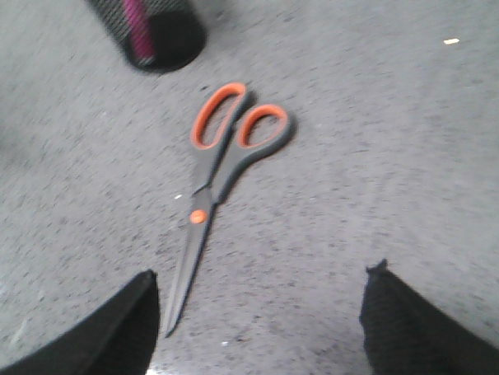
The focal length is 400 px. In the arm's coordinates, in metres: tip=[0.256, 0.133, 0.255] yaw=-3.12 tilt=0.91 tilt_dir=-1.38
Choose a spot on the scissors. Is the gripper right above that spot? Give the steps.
Scissors: pixel (222, 160)
Spot straight below the gripper: (321, 361)
Gap right in the image ≈ -0.058 m
Gap up in the image ≈ 0.139 m
Image right, in the arm's axes = (cos(yaw), sin(yaw)) = (cos(-3.12), sin(-3.12)) = (-1.000, -0.022)
Image up, in the arm's axes = (-sin(yaw), cos(yaw)) = (0.022, -1.000)
Move = gap right × image right + gap up × image up = -0.058 × (-1.000, -0.022) + 0.139 × (0.022, -1.000) = (0.061, -0.138) m
New position = tip + move = (0.256, 0.133) + (0.061, -0.138) = (0.317, -0.005) m
Length of the move = √(0.061² + (-0.138)²) = 0.151 m
Lined up (within 0.02 m)? 0.151 ≥ 0.02, so no
